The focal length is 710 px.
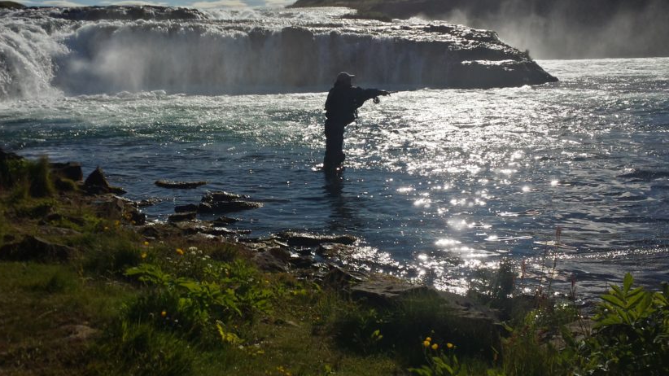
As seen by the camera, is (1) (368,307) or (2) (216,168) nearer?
(1) (368,307)

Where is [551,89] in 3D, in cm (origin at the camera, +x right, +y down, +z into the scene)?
(1308, -597, 4334)

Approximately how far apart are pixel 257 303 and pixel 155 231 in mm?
5401

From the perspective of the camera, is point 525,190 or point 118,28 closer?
point 525,190

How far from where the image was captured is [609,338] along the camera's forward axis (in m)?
5.37

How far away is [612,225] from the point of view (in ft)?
47.0

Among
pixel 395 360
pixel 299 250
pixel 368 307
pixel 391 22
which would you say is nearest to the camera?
pixel 395 360

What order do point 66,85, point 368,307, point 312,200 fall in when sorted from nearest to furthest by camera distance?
point 368,307 → point 312,200 → point 66,85

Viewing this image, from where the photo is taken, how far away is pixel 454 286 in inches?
441

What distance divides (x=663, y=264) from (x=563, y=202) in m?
4.65

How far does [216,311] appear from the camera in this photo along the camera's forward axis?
21.7 feet

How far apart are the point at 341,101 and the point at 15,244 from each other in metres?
10.9

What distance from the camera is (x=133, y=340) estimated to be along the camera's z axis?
17.7 ft

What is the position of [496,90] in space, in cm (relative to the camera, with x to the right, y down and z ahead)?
(979, -590, 4348)

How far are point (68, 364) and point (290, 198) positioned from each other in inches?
470

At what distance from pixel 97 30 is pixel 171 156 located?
24.2 m

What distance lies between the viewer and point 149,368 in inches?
201

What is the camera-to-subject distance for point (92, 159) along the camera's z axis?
70.9ft

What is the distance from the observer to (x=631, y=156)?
2154 cm

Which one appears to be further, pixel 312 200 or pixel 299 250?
pixel 312 200

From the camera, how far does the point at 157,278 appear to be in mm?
7116

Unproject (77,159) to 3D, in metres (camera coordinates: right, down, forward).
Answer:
(-7.80, -0.88, 21.48)

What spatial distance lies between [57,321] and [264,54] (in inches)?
1651
